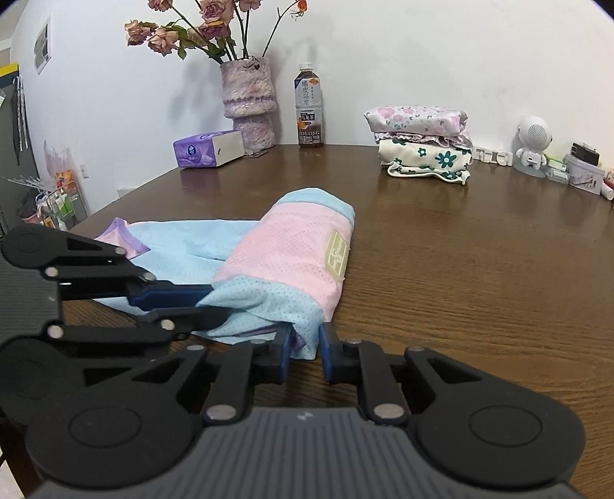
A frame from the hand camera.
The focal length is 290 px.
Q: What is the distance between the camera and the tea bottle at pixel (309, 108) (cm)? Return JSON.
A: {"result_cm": 60.1}
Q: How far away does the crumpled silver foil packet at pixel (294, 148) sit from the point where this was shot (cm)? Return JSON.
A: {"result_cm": null}
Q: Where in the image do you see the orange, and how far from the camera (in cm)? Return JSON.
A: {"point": null, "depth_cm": null}
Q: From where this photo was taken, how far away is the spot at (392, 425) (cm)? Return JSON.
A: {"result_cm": 5.2}
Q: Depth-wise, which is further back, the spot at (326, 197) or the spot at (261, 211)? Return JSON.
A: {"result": "spot at (261, 211)"}
